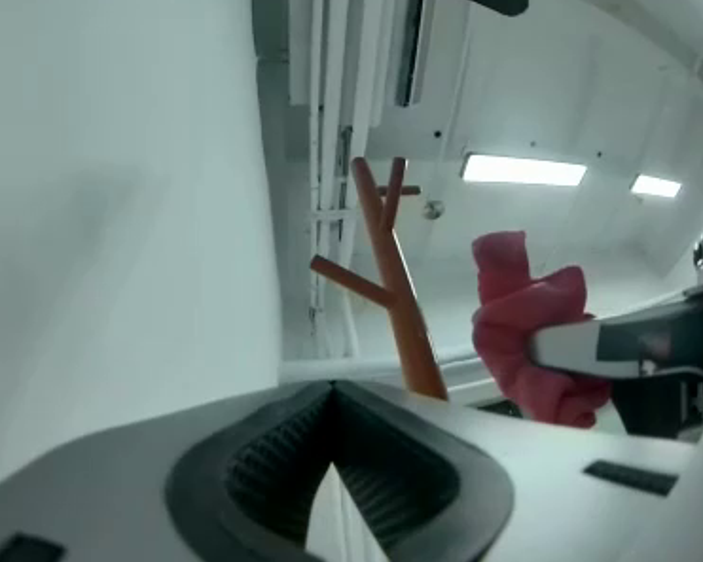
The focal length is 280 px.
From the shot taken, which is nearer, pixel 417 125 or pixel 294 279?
pixel 417 125

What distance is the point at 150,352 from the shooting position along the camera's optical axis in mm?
292

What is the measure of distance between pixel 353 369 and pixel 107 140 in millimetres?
1733

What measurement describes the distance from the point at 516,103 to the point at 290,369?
252.7cm

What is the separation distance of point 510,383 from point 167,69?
20.07 inches

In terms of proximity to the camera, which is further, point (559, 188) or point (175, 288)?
point (559, 188)

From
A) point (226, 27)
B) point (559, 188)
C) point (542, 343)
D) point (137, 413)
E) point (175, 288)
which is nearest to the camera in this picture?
point (542, 343)

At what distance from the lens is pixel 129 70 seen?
0.20 m

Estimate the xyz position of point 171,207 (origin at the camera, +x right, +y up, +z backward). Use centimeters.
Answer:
(-24.9, 9.9, -34.4)

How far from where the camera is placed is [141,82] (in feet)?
0.74

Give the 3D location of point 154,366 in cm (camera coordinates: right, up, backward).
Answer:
(-23.7, -11.0, -30.1)

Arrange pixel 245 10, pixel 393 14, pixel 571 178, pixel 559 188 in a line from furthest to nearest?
pixel 559 188 > pixel 571 178 > pixel 393 14 > pixel 245 10

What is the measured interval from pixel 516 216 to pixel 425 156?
123.0cm

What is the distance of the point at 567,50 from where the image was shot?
1.50 m

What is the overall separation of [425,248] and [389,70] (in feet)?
5.65

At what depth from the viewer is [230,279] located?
0.70 metres

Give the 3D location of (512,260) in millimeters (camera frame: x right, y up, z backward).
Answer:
(115, 13, -191)

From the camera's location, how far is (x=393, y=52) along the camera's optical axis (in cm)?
116.8

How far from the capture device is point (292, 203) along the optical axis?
203.0 cm

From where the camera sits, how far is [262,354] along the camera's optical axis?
3.941ft

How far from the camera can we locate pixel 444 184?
2.19 meters

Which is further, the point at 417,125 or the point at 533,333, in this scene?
the point at 417,125

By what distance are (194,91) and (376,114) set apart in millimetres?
1161
